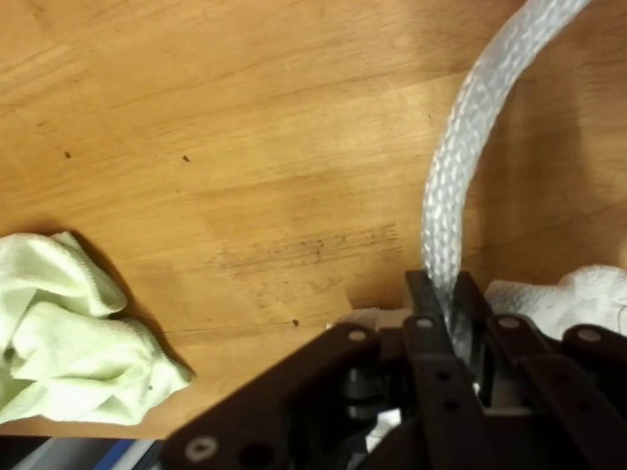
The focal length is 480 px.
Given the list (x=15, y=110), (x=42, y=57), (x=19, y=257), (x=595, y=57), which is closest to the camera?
(x=595, y=57)

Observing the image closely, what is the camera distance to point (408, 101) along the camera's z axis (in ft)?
0.812

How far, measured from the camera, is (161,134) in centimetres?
31.3

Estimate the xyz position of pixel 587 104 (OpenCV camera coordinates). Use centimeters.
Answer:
(13.1, -6.2, 22.0)

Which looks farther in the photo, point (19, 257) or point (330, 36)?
point (19, 257)

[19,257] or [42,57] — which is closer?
[42,57]

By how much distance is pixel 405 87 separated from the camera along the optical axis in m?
0.244

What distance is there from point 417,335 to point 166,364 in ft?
1.190

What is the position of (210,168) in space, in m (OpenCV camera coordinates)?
(-0.065, -0.043, 0.314)

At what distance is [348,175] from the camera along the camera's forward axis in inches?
11.16

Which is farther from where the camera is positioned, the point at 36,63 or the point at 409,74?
the point at 36,63

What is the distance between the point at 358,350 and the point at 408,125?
0.561ft

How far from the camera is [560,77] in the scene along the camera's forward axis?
217 mm

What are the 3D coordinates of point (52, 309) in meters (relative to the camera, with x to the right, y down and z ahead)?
(-0.198, 0.057, 0.384)

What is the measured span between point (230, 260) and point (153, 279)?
0.079 metres

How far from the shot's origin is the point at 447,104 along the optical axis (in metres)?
0.242

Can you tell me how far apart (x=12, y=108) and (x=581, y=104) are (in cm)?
35.2

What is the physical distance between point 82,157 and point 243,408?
305mm

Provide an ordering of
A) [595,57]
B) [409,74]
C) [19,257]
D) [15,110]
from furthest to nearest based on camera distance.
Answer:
[19,257], [15,110], [409,74], [595,57]

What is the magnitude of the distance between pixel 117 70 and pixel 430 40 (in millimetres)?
186

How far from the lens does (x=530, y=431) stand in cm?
8.5

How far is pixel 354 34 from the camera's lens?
0.239 meters

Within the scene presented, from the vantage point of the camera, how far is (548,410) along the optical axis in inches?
3.32
